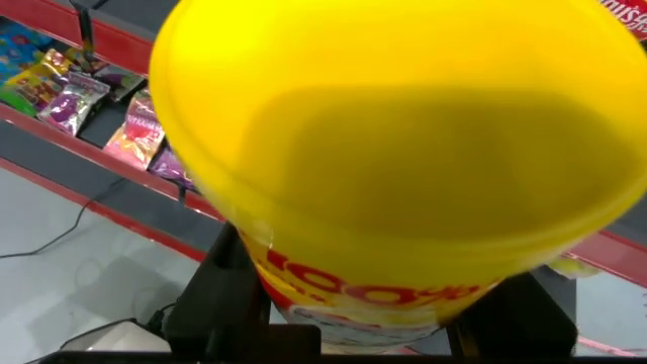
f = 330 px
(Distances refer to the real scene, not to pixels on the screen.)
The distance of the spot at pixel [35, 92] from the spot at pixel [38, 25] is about 517 millimeters.
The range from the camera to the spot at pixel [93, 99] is 754 millimeters.
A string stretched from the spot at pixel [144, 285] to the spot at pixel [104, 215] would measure 263 millimeters.
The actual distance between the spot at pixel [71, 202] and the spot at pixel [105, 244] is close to 195 millimeters.
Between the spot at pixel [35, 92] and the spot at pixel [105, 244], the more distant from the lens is the spot at pixel [105, 244].
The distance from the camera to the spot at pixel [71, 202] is 1126 millimeters.
